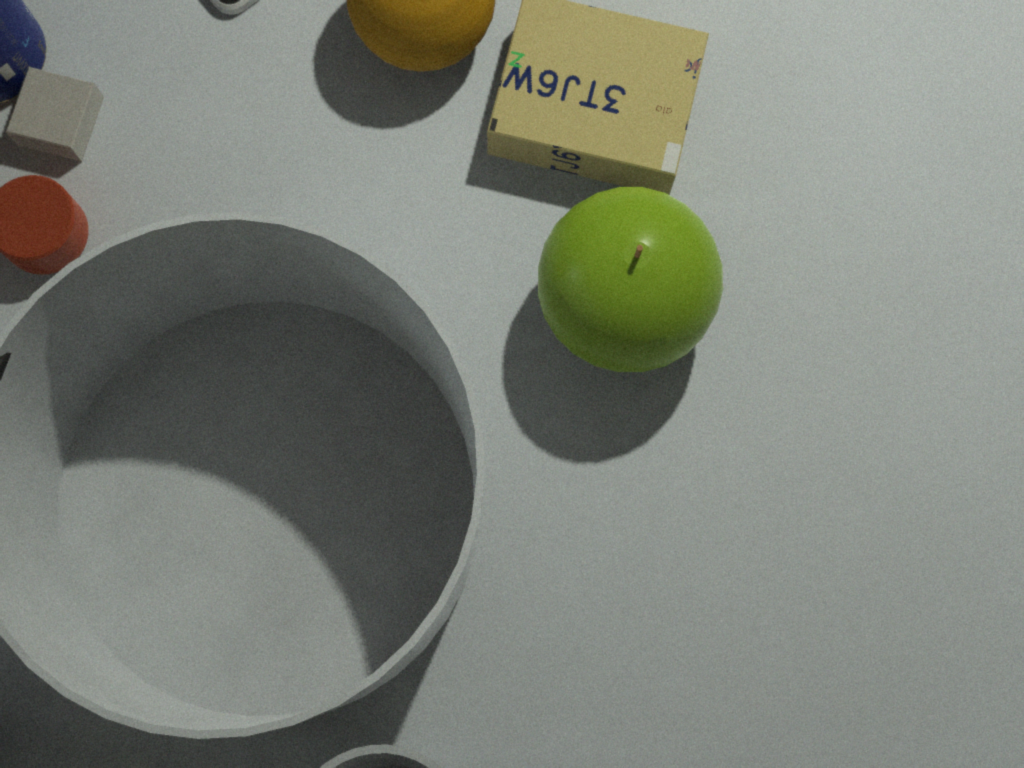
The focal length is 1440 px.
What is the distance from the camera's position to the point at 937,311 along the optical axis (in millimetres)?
674

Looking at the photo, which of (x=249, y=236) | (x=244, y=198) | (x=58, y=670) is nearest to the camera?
(x=58, y=670)

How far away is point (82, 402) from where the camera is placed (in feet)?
2.127

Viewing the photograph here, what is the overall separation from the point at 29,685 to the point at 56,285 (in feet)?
0.632

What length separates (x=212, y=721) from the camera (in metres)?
0.571

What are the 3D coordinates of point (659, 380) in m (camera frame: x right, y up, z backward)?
(0.068, 0.002, -0.666)

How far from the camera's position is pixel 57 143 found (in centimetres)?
67.0

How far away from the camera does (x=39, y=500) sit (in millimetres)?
624

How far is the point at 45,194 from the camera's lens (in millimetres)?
657

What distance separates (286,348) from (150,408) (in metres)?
0.067

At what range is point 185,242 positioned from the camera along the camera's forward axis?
1.900ft

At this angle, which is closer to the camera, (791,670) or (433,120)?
(791,670)

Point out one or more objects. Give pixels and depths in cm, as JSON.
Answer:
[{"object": "box", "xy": [596, 93], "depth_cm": 66.4}, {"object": "pot", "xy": [231, 476], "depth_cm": 65.2}]

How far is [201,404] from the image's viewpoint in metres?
0.658

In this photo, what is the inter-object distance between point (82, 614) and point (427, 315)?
8.64 inches

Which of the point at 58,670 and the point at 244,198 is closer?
the point at 58,670

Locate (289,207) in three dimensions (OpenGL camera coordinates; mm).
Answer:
(-106, 84, -683)

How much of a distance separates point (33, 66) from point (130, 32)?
0.163ft
